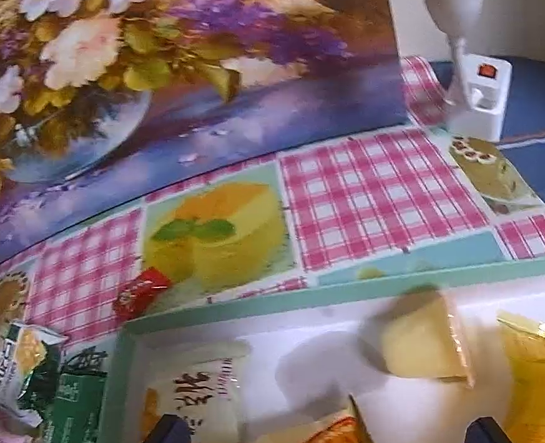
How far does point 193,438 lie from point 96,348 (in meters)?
0.12

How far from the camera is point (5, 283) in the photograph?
1.091ft

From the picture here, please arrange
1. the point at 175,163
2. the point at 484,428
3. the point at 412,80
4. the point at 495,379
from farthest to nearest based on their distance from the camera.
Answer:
the point at 412,80 > the point at 175,163 > the point at 495,379 > the point at 484,428

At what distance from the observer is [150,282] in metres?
0.25

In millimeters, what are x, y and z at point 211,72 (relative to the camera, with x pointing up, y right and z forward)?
(121, -50, 289)

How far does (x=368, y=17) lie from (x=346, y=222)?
0.552 ft

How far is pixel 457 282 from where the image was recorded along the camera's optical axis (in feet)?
0.58

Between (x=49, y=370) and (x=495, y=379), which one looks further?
(x=49, y=370)

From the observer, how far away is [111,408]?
6.82 inches

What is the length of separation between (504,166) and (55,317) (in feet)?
1.22

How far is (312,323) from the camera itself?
0.20m

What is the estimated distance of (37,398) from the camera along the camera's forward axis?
0.682ft

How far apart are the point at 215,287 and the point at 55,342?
124mm

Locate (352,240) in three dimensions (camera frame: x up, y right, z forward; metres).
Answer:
(-0.012, 0.050, 0.237)

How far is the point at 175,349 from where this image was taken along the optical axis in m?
0.20

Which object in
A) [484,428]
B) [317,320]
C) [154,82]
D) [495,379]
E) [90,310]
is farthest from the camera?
[154,82]

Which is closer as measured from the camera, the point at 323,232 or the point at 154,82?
the point at 323,232

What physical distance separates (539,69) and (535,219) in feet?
0.90

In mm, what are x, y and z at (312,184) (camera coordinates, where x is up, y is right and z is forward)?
(28, 29, 286)

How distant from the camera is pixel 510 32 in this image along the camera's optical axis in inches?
14.17

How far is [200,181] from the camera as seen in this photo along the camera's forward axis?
12.93 inches

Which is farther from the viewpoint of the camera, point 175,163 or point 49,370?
point 175,163

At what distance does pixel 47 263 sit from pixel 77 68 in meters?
0.18
